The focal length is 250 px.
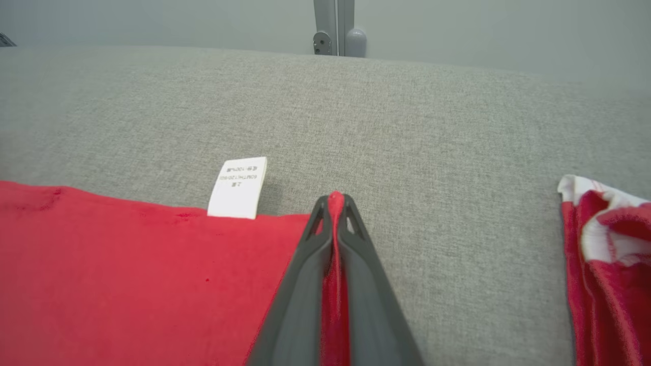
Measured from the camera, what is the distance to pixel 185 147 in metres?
0.175

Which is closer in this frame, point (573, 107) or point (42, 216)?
point (42, 216)

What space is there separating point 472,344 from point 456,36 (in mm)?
491

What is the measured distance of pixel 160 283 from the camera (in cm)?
11.7

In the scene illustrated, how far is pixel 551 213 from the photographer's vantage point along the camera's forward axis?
0.139 metres

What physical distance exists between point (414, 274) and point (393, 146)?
3.24 inches

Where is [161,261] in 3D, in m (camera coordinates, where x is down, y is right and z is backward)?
(0.040, -0.081, -0.124)

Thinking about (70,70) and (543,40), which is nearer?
(70,70)

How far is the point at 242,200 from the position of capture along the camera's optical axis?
0.128 metres

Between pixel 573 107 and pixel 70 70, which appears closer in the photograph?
pixel 573 107

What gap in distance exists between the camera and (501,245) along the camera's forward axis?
0.130 m

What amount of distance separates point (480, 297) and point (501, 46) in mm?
483

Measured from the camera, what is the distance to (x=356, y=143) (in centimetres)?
17.1

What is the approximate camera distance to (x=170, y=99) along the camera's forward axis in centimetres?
20.7

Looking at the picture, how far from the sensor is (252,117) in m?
0.189

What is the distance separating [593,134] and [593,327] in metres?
0.143

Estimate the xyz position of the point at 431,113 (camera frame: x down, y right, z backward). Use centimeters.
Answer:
(-5.1, 7.8, -18.5)

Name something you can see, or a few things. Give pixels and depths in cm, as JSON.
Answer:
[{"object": "white label", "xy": [237, 188], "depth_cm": 13.3}]
